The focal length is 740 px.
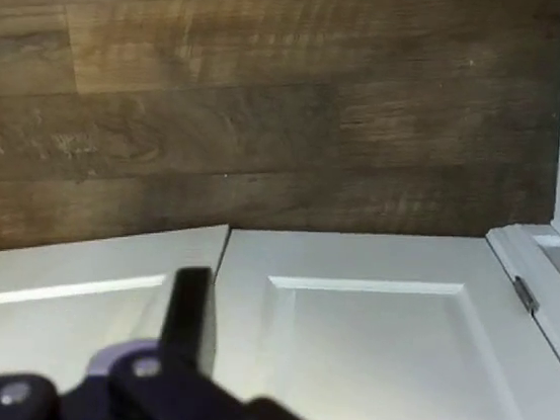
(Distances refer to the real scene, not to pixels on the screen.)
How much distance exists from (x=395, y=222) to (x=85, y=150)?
0.57 meters

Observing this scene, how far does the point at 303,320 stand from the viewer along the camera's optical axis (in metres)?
1.05

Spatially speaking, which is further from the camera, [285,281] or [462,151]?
[462,151]

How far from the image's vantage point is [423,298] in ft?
3.59

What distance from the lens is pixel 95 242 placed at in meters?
1.36

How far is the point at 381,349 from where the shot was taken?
96.0cm

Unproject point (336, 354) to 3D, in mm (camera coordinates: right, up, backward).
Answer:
(73, -187, -951)

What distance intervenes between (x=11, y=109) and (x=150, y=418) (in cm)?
131.5

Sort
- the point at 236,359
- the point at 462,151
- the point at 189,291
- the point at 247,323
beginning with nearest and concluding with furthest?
the point at 189,291 → the point at 236,359 → the point at 247,323 → the point at 462,151

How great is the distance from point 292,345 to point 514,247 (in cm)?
47.2

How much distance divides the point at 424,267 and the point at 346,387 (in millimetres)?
372

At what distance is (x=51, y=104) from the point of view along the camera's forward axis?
1.31 m

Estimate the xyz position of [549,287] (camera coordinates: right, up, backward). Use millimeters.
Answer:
(393, -114, -1080)

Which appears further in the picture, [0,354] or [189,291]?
[0,354]

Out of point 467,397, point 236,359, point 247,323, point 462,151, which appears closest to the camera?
point 467,397

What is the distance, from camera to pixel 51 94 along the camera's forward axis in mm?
1307

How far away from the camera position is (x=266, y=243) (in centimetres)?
132.6

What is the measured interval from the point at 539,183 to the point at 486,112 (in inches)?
6.33

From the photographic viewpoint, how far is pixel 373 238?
133.6cm

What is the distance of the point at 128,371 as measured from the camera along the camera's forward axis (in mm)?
113

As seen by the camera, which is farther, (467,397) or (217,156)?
(217,156)

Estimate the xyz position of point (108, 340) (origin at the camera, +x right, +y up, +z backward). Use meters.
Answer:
(-0.224, -0.171, -0.967)

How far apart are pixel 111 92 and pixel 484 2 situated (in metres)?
0.65
